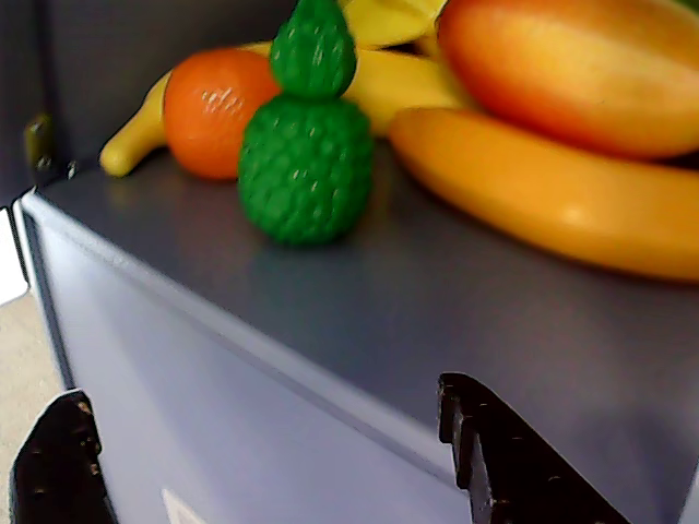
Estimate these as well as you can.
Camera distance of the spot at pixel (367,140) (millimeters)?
210 mm.

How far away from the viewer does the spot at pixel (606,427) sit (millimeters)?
153 mm.

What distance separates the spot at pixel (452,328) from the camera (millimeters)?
184 mm.

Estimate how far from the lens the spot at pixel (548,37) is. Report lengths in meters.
0.196 m.

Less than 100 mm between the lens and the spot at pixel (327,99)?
No.

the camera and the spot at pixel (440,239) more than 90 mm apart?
Yes.

